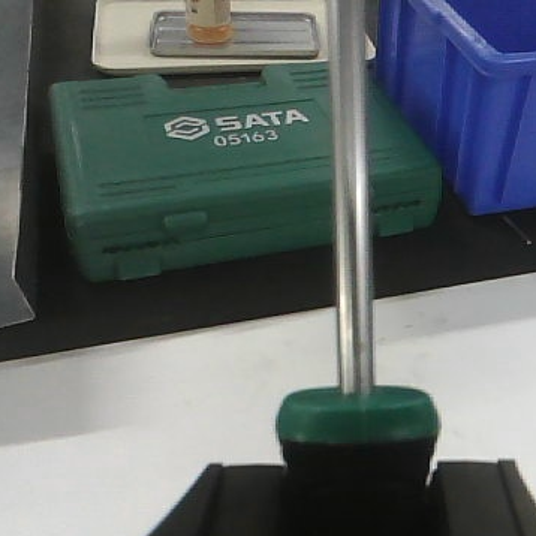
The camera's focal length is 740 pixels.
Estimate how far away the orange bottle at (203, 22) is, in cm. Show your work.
Real size ≈ 5.7 cm
Opposite edges: (187, 22), (229, 22)
Size in pixels = 229 − 187 = 42 px
Depth = focal length × real size ÷ size in pixels = 740 × 5.7 ÷ 42 = 100.4 cm
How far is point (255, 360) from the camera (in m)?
0.646
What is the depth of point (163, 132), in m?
0.704
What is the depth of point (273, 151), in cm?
69.1
